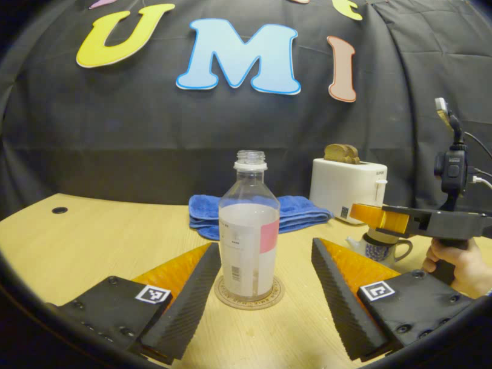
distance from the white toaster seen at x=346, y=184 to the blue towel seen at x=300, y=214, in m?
0.147
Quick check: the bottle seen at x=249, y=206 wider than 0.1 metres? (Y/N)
N
